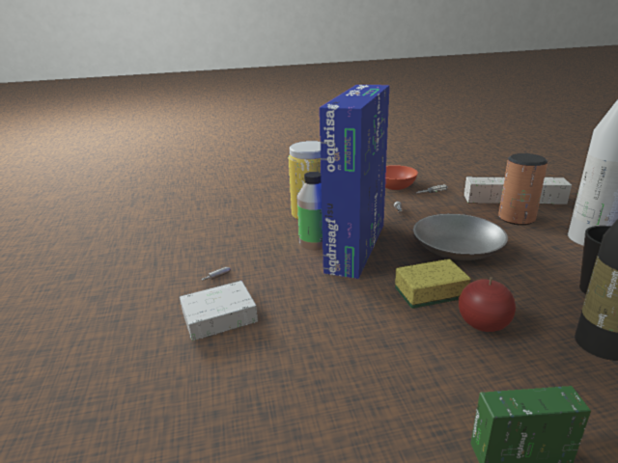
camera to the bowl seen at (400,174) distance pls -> Approximately 106.2 centimeters.
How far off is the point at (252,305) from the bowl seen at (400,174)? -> Approximately 60.4 centimeters.
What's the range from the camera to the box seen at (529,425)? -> Approximately 37.4 centimeters.
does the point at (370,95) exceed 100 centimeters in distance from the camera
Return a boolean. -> False
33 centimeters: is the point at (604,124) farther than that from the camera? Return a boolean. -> True
